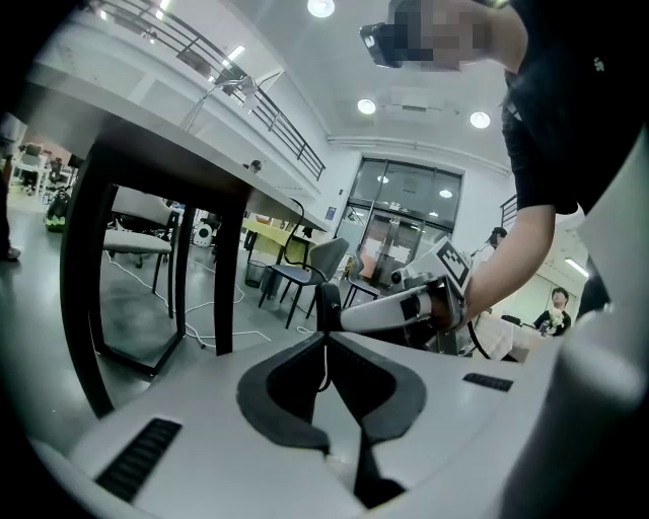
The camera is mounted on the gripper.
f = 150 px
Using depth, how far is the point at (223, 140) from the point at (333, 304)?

I get 4.27 meters.

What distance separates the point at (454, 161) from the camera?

The point at (454, 161) sits about 3.33 meters away.

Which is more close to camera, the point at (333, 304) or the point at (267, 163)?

Closer: the point at (333, 304)

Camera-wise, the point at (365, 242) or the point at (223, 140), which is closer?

Pretty sure it's the point at (223, 140).

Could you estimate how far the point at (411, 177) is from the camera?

About 4.19 meters from the camera.

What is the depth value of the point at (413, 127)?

Roughly 3.31 meters from the viewpoint.

